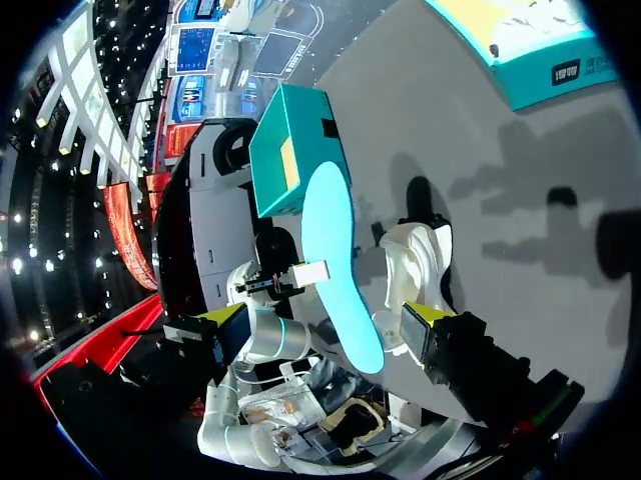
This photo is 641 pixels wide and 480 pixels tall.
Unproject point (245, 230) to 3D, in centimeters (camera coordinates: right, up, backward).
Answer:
(-99.7, -0.1, -255.3)

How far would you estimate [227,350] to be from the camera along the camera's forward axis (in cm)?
8.0

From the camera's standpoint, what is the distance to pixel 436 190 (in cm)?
32.6

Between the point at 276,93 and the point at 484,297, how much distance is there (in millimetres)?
659

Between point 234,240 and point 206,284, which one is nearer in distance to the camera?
point 206,284

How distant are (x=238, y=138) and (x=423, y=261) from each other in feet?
9.96

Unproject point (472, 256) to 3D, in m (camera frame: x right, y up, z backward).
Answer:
(0.237, -0.042, -0.282)

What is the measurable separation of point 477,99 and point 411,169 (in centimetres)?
18.6

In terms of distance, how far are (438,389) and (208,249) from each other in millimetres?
2534

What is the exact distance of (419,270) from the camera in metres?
0.28

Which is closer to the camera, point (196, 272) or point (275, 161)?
point (275, 161)

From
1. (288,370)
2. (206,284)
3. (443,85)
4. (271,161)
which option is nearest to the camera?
(443,85)

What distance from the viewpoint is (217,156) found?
2.42 meters

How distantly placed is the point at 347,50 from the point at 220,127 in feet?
9.06

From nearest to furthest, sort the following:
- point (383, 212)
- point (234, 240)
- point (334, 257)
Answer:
point (334, 257), point (383, 212), point (234, 240)

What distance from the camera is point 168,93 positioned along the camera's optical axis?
180.11 inches

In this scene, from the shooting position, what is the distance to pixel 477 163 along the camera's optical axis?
251 mm

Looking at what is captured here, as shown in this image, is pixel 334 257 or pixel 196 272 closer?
pixel 334 257

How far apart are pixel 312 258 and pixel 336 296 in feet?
0.17

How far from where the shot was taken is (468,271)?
28.9 cm

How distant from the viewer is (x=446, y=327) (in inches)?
2.56

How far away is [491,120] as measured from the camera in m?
0.21

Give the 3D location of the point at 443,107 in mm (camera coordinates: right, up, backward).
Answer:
(199, 207, -274)
